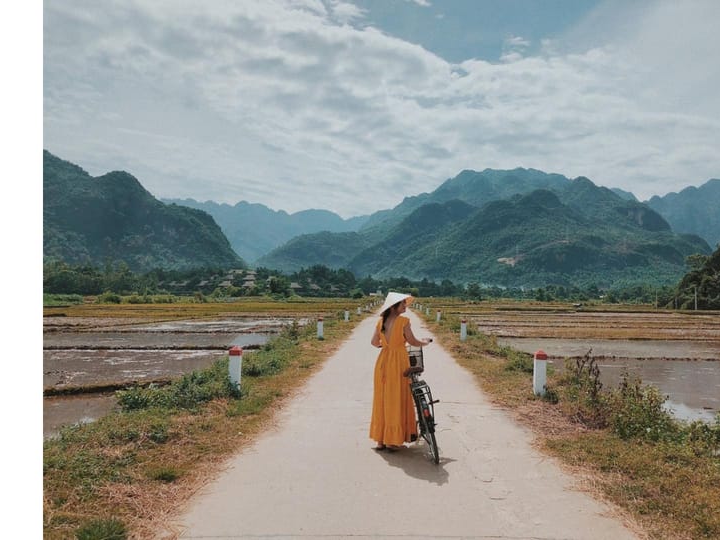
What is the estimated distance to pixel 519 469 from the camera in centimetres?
471

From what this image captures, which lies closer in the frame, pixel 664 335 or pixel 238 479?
pixel 238 479

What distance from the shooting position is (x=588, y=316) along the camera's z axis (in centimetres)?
4011

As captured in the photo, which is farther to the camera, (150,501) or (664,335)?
(664,335)

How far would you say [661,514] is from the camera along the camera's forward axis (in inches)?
145

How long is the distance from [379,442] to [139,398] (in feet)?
13.0

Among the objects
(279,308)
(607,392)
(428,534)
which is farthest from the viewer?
(279,308)

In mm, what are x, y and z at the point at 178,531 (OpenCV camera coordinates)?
(-1188, 1723, 3591)

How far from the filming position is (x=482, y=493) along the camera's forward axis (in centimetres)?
409

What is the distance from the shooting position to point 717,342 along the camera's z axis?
74.2 ft

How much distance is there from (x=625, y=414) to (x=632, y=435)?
1.07ft

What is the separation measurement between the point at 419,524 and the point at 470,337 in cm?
1365

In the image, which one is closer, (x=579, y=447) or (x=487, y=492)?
(x=487, y=492)

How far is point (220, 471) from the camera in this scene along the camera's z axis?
4.79 m

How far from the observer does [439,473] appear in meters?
4.58

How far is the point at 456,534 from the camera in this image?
3362mm

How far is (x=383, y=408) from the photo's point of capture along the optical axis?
519cm

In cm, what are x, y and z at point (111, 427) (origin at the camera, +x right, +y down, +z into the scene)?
(-266, 170, 593)

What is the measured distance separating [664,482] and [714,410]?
7.42 meters

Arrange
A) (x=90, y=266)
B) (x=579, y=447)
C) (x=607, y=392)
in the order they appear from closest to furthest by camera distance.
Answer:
(x=579, y=447)
(x=607, y=392)
(x=90, y=266)

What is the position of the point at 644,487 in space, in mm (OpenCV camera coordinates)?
(2320, 1778, 4143)

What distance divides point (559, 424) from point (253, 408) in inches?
155

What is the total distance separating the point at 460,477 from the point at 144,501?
8.18 ft
